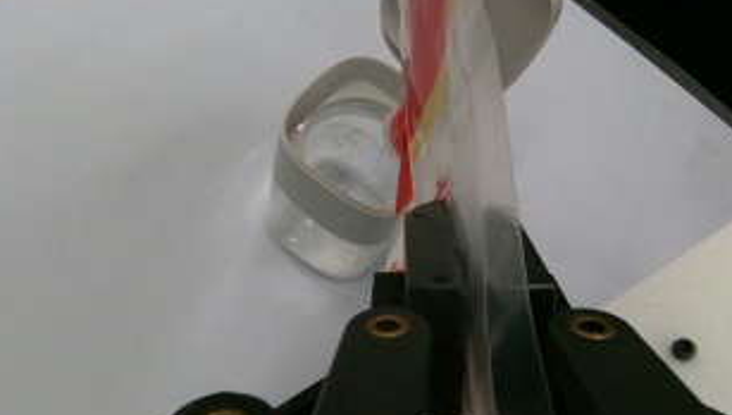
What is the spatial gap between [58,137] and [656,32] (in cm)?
122.9

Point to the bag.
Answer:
[470, 168]

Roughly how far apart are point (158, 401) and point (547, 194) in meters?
0.283

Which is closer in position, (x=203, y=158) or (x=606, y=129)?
(x=203, y=158)

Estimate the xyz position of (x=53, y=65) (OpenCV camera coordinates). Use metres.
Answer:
(-0.187, -0.085, 0.330)

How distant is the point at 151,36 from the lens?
354mm

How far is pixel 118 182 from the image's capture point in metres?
0.309

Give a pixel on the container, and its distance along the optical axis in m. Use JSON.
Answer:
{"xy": [337, 196], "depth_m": 0.220}

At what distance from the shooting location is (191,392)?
0.270 m

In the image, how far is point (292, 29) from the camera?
38.1 centimetres

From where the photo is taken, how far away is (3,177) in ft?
0.973

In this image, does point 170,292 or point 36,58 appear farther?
point 36,58

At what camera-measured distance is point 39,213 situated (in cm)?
29.2

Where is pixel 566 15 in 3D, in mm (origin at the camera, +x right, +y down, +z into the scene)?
(177, -169, 454)

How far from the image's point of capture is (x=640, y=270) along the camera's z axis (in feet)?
1.190

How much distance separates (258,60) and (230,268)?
0.148 meters

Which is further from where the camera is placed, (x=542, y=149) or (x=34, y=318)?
(x=542, y=149)

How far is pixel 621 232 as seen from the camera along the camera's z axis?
0.373m

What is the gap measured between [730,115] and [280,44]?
1217 mm
